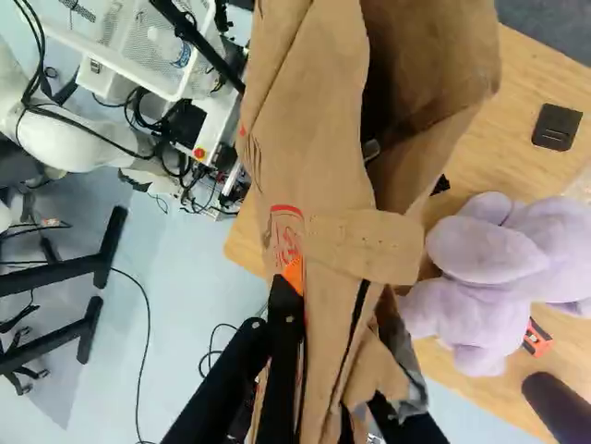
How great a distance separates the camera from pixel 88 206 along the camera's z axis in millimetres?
1392

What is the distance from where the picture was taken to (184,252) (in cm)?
129.0

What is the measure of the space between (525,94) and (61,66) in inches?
87.68

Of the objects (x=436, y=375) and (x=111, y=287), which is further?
(x=111, y=287)

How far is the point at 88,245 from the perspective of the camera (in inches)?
56.25

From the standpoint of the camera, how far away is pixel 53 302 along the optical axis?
1.55m

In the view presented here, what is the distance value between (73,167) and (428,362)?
82.5 centimetres

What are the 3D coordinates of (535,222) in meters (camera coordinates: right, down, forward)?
(0.266, -0.008, 0.250)

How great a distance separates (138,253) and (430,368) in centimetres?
157.0

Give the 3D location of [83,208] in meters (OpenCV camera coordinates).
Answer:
(-1.410, -0.135, 1.402)

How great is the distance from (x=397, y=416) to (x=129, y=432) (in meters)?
2.40

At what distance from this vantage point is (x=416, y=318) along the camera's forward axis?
353 millimetres

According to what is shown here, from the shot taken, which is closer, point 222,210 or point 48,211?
point 222,210

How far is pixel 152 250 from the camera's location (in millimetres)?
1331

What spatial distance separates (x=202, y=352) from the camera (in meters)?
1.35

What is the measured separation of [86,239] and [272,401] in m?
1.94

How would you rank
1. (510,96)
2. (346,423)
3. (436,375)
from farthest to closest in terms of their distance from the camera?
(436,375) > (510,96) > (346,423)

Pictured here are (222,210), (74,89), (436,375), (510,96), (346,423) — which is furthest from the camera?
(74,89)

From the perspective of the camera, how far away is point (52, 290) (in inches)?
60.53

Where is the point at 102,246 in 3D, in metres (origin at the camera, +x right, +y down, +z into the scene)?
(-1.232, 0.102, 1.344)

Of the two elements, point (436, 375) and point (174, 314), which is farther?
point (174, 314)

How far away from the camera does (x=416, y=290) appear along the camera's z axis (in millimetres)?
364
